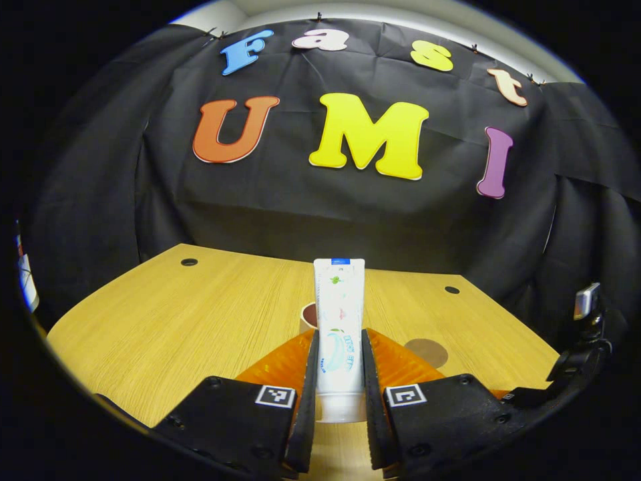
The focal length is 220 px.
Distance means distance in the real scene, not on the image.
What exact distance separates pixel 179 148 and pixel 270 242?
52.7 centimetres

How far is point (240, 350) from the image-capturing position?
26.7 centimetres

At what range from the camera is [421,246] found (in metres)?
0.65

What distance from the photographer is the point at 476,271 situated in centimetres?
63.4

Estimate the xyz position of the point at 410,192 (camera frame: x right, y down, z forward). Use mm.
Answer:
(276, -174, 607)

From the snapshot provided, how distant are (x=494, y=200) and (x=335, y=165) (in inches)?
22.55

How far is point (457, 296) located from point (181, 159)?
1.02 meters

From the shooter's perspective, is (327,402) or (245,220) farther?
(245,220)

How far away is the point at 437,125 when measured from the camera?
0.54 m

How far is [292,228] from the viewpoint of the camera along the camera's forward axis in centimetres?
65.1

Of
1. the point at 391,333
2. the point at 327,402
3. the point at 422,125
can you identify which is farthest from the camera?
the point at 422,125

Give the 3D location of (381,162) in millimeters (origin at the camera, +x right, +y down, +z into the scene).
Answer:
(180, -269, 588)

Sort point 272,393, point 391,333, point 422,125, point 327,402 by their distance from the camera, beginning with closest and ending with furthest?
point 272,393 → point 327,402 → point 391,333 → point 422,125

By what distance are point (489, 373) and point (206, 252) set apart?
2.650 ft

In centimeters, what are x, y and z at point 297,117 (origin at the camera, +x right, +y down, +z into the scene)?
(-8.4, -44.4, 57.3)

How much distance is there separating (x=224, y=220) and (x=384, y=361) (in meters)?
0.67

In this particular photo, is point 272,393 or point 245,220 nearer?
point 272,393

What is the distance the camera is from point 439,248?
2.126 ft

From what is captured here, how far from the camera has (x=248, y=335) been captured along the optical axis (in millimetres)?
304

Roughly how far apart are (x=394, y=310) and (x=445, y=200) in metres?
0.44

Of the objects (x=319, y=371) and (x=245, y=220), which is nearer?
(x=319, y=371)

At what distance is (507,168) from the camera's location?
49.9 centimetres

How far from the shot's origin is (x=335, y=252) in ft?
2.18
